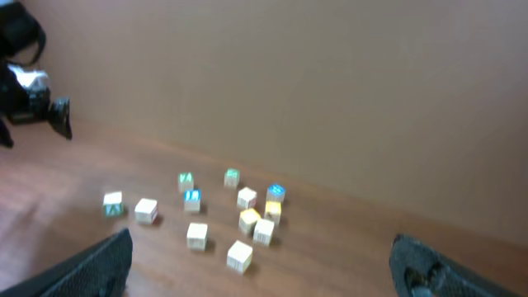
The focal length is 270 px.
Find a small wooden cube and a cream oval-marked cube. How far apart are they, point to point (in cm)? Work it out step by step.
Small wooden cube: at (196, 232), depth ≈ 44.6 cm
Cream oval-marked cube: at (241, 251), depth ≈ 42.0 cm
Gap across the image ≈ 7.9 cm
Depth gap = 44.6 - 42.0 = 2.6 cm
Straight-line distance = √(gap across the image² + depth gap²) = √(7.9² + 2.6²) = 8.3 cm
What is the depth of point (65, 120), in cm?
45.8
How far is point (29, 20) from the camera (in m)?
0.410
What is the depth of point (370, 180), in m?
0.623
